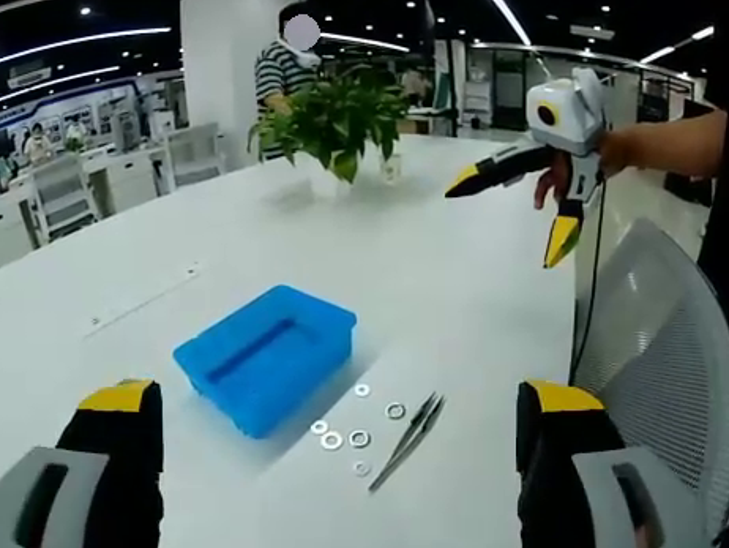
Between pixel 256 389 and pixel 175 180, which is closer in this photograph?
pixel 256 389

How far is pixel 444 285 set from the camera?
1.615 ft

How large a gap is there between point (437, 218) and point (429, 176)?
368mm

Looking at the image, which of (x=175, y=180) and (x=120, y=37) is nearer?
(x=175, y=180)

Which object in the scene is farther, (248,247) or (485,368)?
(248,247)

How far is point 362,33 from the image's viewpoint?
179.94 inches

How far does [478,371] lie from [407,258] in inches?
10.55

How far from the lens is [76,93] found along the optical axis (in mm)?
3467

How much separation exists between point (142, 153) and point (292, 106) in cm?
209.1

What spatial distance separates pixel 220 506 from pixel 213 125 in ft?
9.273

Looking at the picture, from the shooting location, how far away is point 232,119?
9.512 feet

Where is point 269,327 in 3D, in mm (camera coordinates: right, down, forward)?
(-118, 69, 403)

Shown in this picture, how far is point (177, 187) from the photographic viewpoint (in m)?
2.259

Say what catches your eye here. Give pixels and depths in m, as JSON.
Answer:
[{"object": "tweezers", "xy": [407, 441], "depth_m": 0.274}, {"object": "washers", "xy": [332, 439], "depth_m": 0.278}]

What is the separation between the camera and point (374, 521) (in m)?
0.207

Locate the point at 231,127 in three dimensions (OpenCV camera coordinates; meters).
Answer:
(-1.347, -1.474, 2.951)

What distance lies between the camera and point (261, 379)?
13.25 inches

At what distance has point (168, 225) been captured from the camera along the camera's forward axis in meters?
0.744
